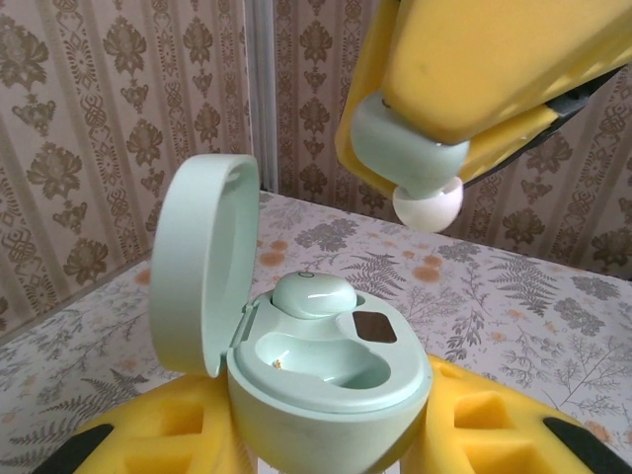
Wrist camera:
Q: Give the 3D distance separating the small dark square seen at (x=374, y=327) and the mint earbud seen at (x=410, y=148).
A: 4.1 cm
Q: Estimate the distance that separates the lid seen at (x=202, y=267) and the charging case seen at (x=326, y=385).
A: 2.7 cm
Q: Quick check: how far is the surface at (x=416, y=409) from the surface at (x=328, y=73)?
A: 73.9 cm
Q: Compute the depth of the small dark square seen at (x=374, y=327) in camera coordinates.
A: 8.4 cm
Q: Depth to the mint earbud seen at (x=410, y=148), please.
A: 6.1 cm
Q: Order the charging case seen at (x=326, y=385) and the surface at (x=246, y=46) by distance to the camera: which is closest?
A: the charging case seen at (x=326, y=385)
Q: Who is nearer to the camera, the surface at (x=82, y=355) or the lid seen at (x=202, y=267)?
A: the lid seen at (x=202, y=267)
